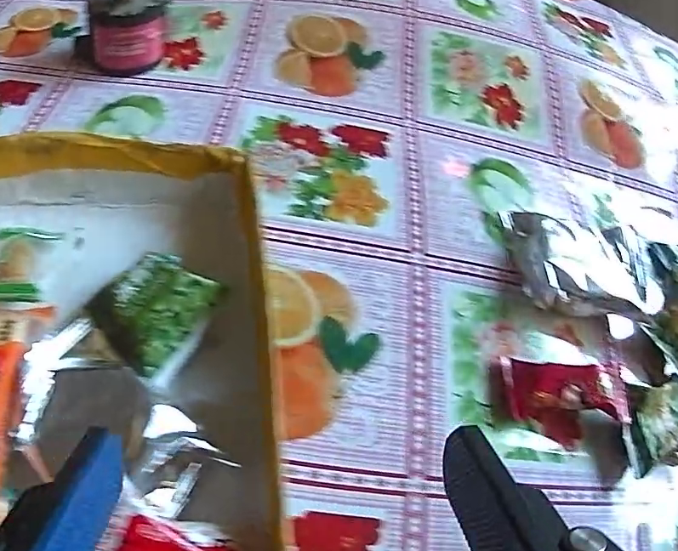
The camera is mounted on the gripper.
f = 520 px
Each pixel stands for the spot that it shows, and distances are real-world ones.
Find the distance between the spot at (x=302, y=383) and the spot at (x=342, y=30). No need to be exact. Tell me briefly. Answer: Approximately 29 cm.
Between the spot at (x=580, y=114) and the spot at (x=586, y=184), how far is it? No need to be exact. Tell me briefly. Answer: Close to 7 cm.
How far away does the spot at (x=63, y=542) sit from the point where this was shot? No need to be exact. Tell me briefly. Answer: It's roughly 7 cm from the lens.
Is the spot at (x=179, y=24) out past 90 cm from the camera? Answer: no
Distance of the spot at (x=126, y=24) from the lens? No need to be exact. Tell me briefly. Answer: Roughly 29 cm from the viewpoint.
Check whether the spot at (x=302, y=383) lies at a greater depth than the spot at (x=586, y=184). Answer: no
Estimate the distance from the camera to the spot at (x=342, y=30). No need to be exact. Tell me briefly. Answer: Somewhere near 38 cm.
